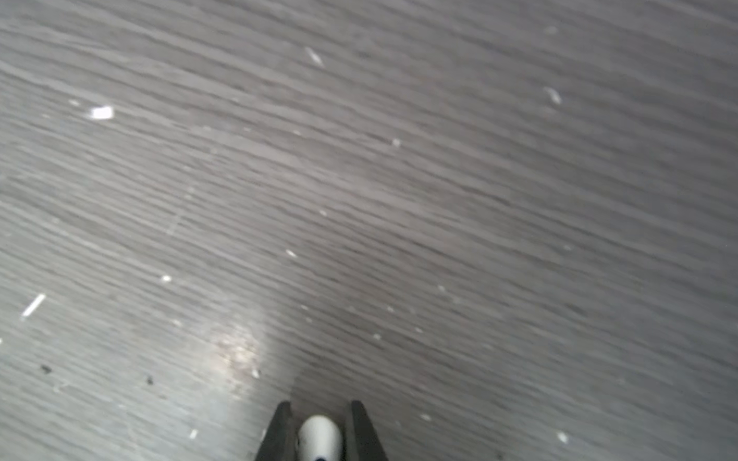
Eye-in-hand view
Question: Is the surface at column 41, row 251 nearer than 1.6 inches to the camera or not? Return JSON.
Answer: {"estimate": false}

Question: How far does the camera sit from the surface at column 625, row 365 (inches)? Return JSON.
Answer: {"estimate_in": 4.0}

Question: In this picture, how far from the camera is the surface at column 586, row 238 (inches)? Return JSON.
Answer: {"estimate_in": 3.9}

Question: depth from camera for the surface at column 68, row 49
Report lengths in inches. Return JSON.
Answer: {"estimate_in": 3.4}

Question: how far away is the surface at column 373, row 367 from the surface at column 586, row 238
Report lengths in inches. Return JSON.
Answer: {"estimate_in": 2.5}

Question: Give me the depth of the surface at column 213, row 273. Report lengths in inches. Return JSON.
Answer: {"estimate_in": 3.7}

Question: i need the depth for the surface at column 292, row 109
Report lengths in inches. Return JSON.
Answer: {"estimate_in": 3.6}

